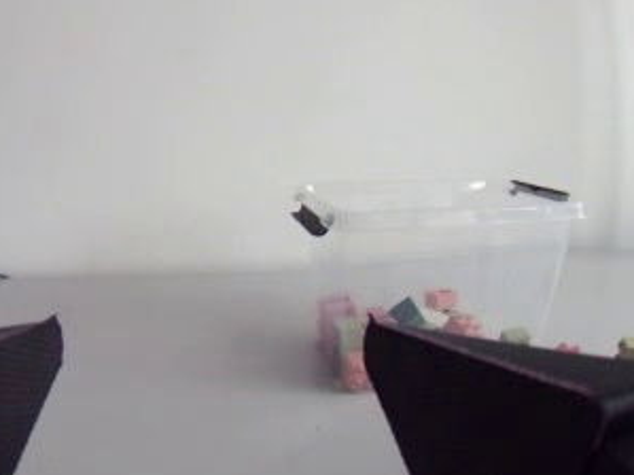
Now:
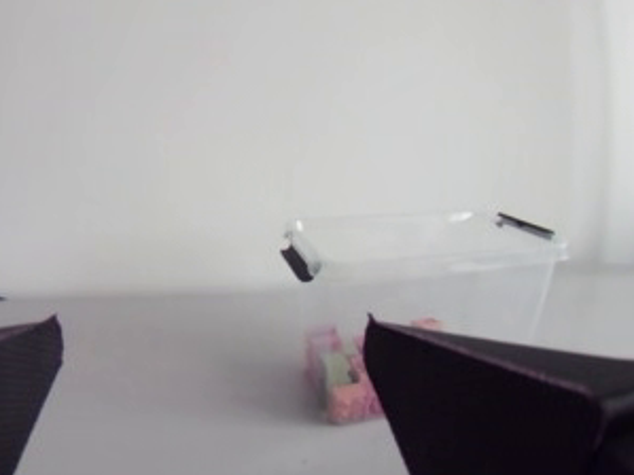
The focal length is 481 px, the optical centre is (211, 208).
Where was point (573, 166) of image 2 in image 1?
[583, 149]
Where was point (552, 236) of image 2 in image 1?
[567, 198]
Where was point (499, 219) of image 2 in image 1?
[513, 186]
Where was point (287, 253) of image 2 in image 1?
[298, 214]
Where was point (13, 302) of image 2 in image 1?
[17, 281]
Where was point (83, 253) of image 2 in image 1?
[89, 230]
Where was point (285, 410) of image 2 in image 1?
[297, 379]
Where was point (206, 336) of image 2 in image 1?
[214, 310]
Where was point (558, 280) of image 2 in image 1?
[571, 262]
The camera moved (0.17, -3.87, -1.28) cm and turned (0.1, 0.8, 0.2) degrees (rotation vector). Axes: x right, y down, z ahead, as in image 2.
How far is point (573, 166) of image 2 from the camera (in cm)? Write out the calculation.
In image 1: (583, 149)
Lens distortion: too large to triangulate
Depth by eye ≈ 83.5 cm
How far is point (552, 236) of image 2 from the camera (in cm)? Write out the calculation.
In image 1: (567, 198)
Lens distortion: too large to triangulate
Depth by eye ≈ 42.0 cm
